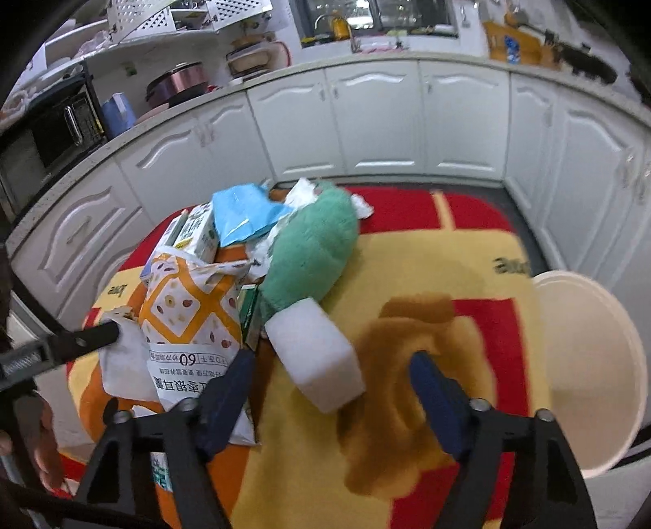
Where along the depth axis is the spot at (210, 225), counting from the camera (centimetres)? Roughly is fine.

26 cm

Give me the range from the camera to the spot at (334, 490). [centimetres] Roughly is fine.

11 cm

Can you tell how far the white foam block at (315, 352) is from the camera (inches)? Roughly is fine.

4 in

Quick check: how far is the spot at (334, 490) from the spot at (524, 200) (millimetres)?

1280 mm

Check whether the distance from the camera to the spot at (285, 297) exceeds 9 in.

Nope

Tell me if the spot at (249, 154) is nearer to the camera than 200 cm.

Yep

